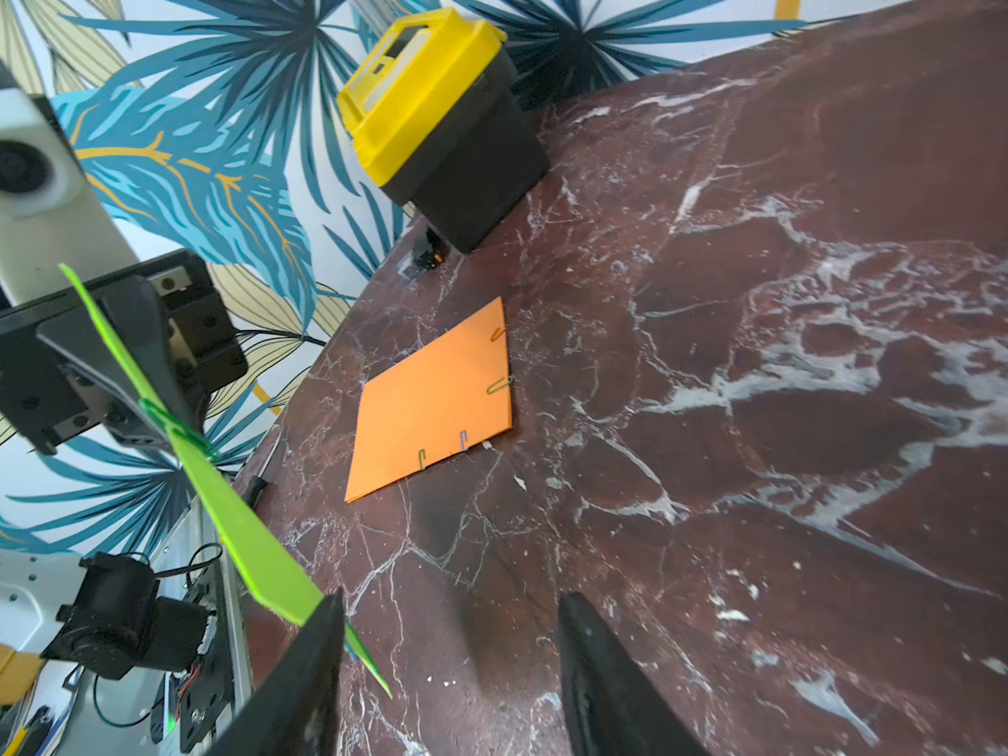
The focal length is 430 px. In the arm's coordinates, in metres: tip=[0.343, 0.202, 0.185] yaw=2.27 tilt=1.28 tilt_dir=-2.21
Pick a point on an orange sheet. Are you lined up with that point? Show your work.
Orange sheet: at (435, 405)
Spot straight below the gripper: (679, 708)
Error right in the picture ≈ -0.151 m
Error up in the picture ≈ 0.235 m
Picture right, in the arm's axes = (cos(yaw), sin(yaw)) = (cos(2.27), sin(2.27)) = (-0.644, 0.765)
Picture up, in the arm's axes = (-sin(yaw), cos(yaw)) = (-0.765, -0.644)
Move = error right × picture right + error up × picture up = -0.151 × (-0.644, 0.765) + 0.235 × (-0.765, -0.644) = (-0.083, -0.267) m
New position = tip + move = (0.343, 0.202) + (-0.083, -0.267) = (0.260, -0.065) m
Length of the move = √((-0.083)² + (-0.267)²) = 0.280 m
Lined up (within 0.02 m)? 0.280 ≥ 0.02, so no
